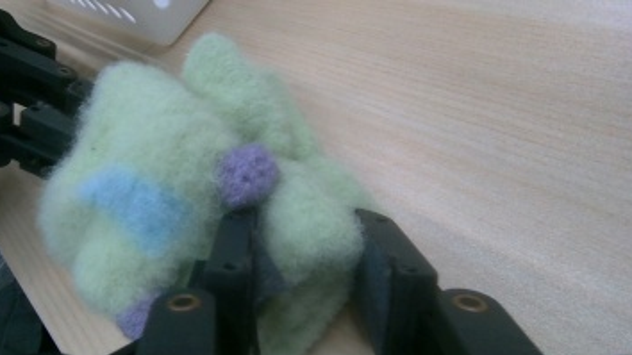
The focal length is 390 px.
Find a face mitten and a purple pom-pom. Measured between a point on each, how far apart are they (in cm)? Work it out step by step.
Face mitten: pixel (133, 209), depth ≈ 8.9 cm
Purple pom-pom: pixel (247, 168), depth ≈ 9.0 cm
Difference in the image plane ≈ 2.8 cm
Depth difference = 9.0 - 8.9 = 0.1 cm
Distance = √(difference in the image plane² + depth difference²) = √(2.8² + 0.1²) = 2.8 cm
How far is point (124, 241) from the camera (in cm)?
9.1
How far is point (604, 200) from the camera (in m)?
0.096
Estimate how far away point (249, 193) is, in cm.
9.0
